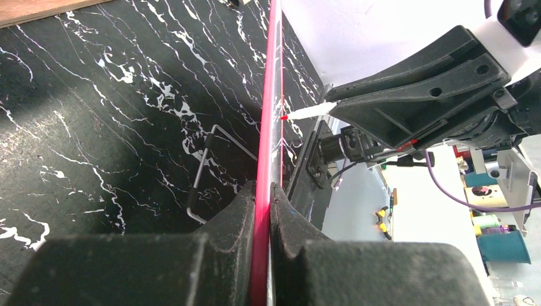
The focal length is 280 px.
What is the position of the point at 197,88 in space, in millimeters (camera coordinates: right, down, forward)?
(-100, -98, 404)

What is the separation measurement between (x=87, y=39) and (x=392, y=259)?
358 mm

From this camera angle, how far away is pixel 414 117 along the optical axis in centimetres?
24.2

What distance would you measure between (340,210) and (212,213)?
0.43m

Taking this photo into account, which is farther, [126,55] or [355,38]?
[355,38]

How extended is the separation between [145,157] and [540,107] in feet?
1.26

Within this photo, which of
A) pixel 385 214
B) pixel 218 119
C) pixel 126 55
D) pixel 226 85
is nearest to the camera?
pixel 126 55

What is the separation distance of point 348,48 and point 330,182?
39.2 centimetres

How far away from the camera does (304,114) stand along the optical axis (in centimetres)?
24.8

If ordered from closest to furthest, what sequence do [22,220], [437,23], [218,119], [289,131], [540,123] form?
[22,220] → [540,123] → [218,119] → [289,131] → [437,23]

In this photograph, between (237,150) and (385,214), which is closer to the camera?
(237,150)

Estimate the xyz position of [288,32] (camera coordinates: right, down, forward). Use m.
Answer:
(0.060, -0.322, 0.716)

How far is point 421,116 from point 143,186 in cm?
28.6

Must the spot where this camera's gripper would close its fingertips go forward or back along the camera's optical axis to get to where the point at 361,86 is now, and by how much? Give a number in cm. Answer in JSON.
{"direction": "forward", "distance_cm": 8.1}

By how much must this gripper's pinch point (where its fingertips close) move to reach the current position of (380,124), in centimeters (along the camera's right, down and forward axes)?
(10.6, -4.6, 9.9)

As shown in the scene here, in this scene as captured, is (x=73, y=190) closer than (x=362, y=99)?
No

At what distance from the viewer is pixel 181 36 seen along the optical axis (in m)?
0.40

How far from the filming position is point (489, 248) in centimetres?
210.7

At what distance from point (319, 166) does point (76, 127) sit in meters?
0.49

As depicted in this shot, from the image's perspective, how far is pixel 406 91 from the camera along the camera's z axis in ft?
0.71

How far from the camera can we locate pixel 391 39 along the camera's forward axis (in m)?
0.73

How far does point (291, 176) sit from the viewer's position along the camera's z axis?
54.9 centimetres

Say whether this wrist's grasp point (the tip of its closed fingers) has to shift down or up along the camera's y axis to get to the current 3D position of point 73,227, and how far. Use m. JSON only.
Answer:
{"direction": "down", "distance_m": 0.046}

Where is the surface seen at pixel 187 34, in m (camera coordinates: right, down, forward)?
(-0.118, -0.185, 0.416)

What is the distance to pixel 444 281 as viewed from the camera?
31 mm

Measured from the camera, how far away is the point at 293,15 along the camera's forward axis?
2.504 feet

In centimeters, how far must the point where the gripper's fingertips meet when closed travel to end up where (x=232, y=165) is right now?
27.9
